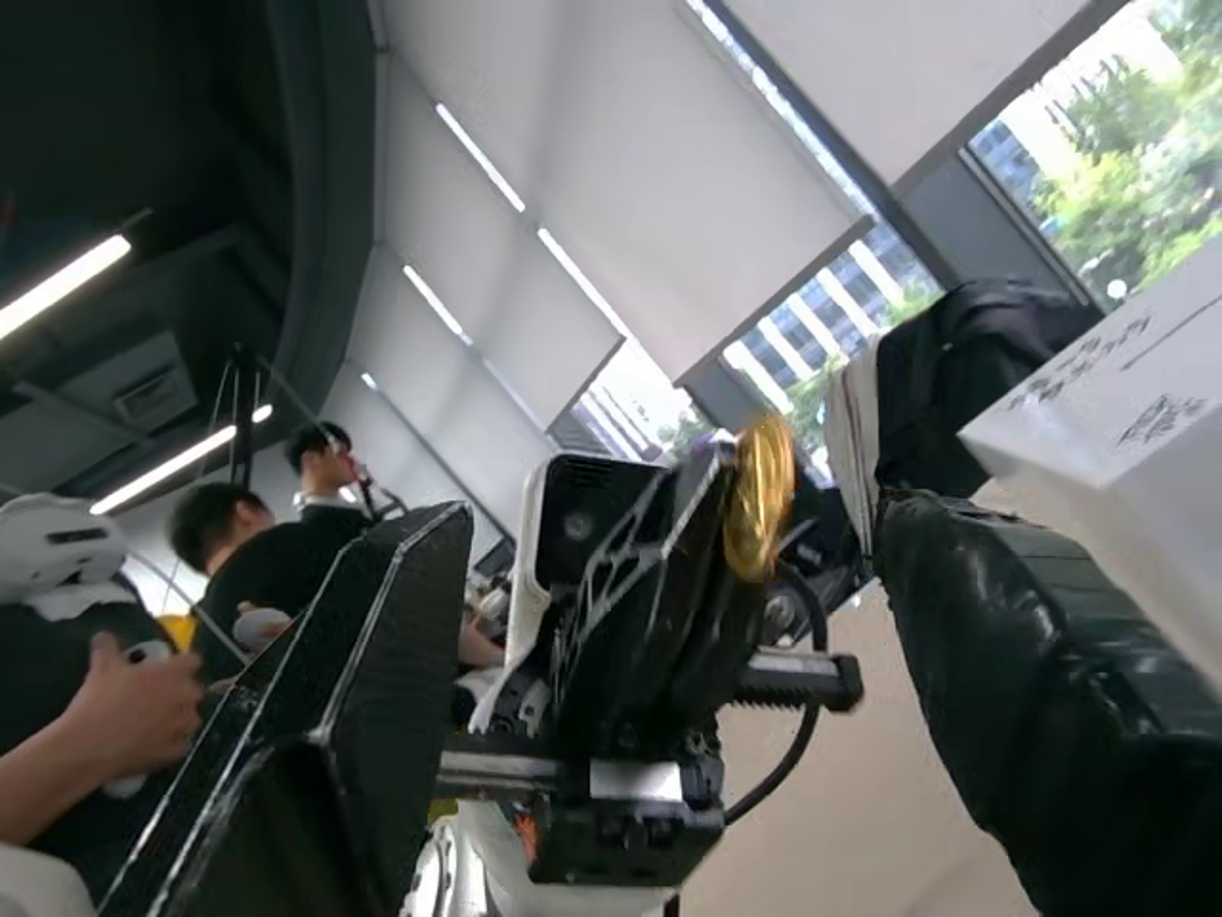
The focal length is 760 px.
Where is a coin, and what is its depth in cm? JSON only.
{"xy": [766, 495], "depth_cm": 9.1}
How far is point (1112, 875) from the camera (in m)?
0.060
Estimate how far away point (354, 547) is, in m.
0.078
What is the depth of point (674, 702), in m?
0.122
